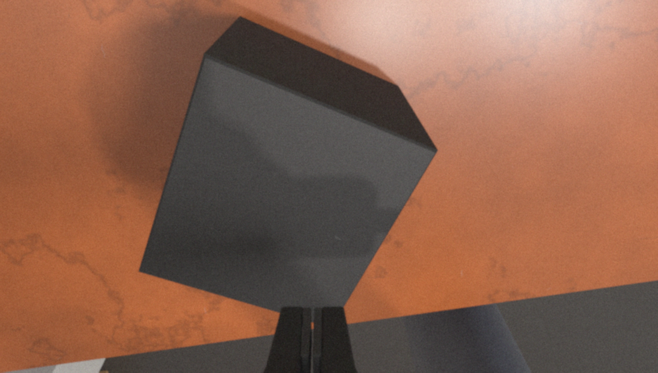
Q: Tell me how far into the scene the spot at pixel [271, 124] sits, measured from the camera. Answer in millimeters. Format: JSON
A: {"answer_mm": 131}
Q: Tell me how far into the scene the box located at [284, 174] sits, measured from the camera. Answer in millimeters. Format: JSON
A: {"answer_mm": 139}
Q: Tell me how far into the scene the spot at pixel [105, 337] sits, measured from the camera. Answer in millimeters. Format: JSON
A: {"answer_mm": 269}
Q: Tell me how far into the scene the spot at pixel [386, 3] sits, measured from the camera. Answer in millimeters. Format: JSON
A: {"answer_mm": 184}
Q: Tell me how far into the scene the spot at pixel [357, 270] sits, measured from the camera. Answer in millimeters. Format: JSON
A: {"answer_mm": 159}
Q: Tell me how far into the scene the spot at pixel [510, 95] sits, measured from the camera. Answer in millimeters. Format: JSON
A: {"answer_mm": 205}
